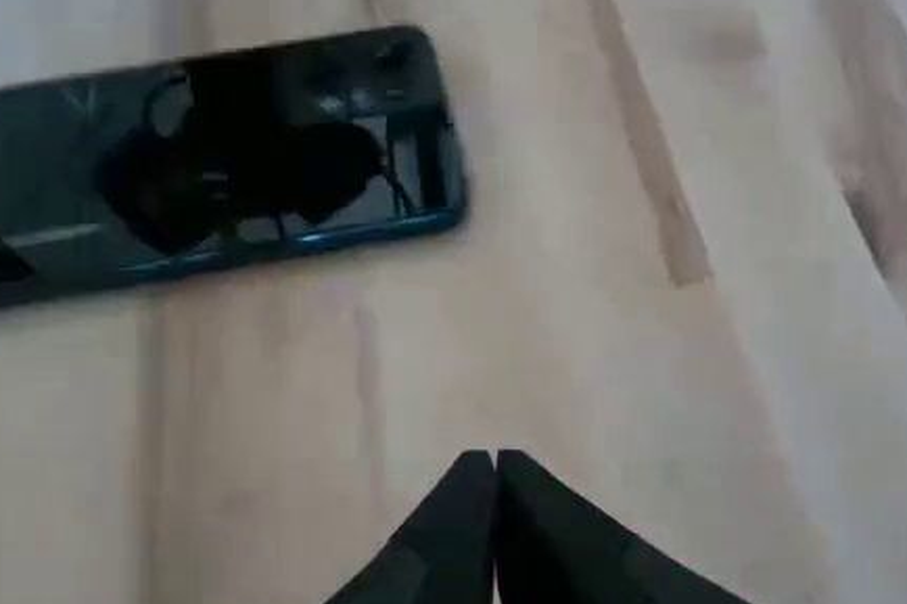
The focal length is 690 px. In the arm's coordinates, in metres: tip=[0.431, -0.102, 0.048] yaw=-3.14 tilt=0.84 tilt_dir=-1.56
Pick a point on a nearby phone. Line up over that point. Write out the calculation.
Nearby phone: pixel (187, 161)
Where the gripper would land: (474, 556)
Offset right in the image: about -0.081 m
Offset up in the image: about 0.109 m
Image right, in the arm's axes = (cos(yaw), sin(yaw)) = (cos(-3.14), sin(-3.14)) = (-1.000, -0.002)
Image up, in the arm's axes = (-sin(yaw), cos(yaw)) = (0.002, -1.000)
Move = offset right * image right + offset up * image up = -0.081 * (-1.000, -0.002) + 0.109 * (0.002, -1.000) = (0.081, -0.109) m
New position = tip + move = (0.431, -0.102) + (0.081, -0.109) = (0.512, -0.211) m
Length of the move = sqrt(0.081^2 + (-0.109)^2) = 0.136 m
Already lined up (within 0.02 m)? 0.136 >= 0.02, so no
